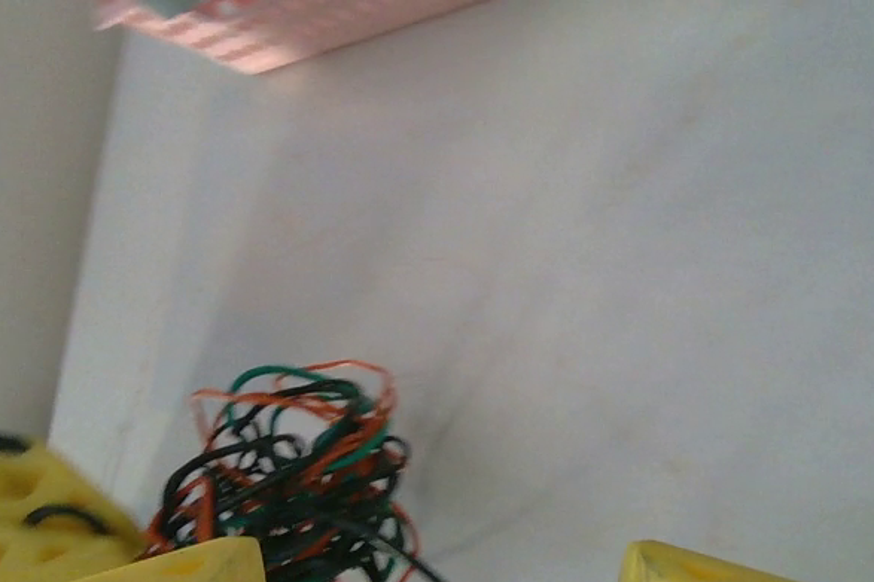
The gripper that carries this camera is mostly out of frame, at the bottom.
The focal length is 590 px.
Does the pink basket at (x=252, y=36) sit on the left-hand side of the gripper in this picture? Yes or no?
Yes
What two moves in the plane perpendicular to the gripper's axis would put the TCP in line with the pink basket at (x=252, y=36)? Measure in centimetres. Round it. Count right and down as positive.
(-9, -8)
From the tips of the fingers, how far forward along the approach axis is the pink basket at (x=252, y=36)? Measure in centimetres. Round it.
25
